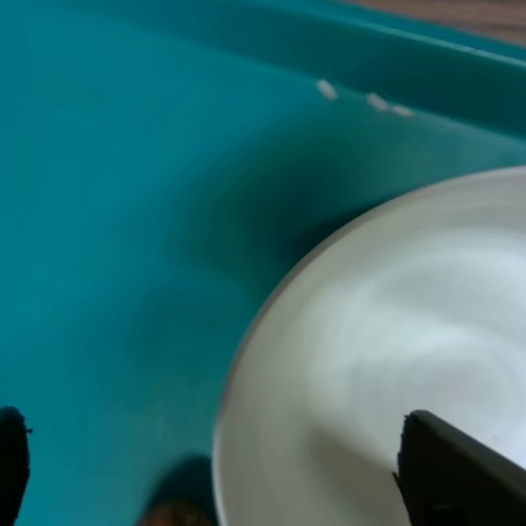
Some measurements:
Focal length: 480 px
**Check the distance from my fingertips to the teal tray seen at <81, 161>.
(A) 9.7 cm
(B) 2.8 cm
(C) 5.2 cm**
(A) 9.7 cm

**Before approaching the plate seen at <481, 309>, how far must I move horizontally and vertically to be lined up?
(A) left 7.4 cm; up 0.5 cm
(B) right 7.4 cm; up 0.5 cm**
(B) right 7.4 cm; up 0.5 cm

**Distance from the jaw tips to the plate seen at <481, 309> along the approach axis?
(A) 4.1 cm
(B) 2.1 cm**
(A) 4.1 cm

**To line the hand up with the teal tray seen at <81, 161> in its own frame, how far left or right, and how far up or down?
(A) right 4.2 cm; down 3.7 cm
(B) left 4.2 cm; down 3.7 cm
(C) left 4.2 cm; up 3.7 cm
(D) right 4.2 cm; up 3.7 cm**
(C) left 4.2 cm; up 3.7 cm

